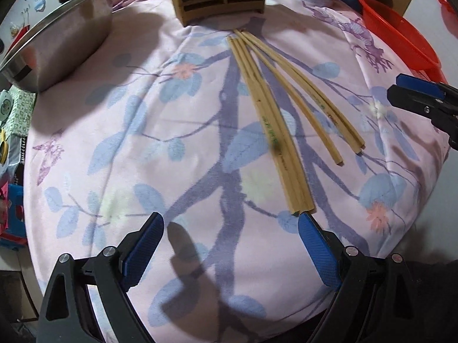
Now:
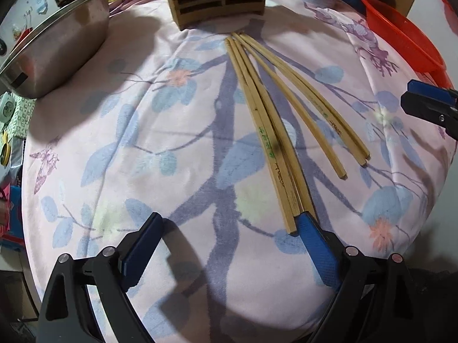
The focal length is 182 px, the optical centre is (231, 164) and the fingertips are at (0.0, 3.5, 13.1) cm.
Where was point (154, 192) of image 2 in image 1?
[163, 177]
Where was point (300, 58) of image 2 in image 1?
[299, 54]
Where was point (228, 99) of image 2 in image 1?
[232, 91]
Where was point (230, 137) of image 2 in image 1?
[235, 126]
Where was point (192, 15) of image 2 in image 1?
[195, 12]
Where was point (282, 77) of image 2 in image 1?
[282, 72]
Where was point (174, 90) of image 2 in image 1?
[181, 83]
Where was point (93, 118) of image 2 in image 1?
[99, 109]
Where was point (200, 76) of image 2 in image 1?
[205, 70]
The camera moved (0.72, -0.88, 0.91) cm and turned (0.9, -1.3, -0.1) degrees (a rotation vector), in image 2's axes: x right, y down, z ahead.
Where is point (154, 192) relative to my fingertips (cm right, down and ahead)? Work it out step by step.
Match in image 1: (163, 177)
Lens distortion: too large to triangulate
Depth ≈ 12.2 cm
Right of the camera ≈ -5.6 cm
Down from the camera ≈ 2.0 cm
Offset = (right, down, depth) - fingertips = (-5.6, 2.0, 12.2) - (0.0, 3.5, 13.1) = (-5.6, -1.5, -0.9) cm
Between the fingers? no
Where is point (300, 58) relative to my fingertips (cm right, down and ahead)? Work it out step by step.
Match in image 1: (299, 54)
Lens distortion: too large to triangulate
Depth ≈ 17.4 cm
Right of the camera ≈ 8.0 cm
Down from the camera ≈ -12.5 cm
Offset = (right, down, depth) - fingertips = (8.0, -12.5, 17.4) - (0.0, 3.5, 13.1) = (8.0, -16.0, 4.3) cm
Between the fingers? no
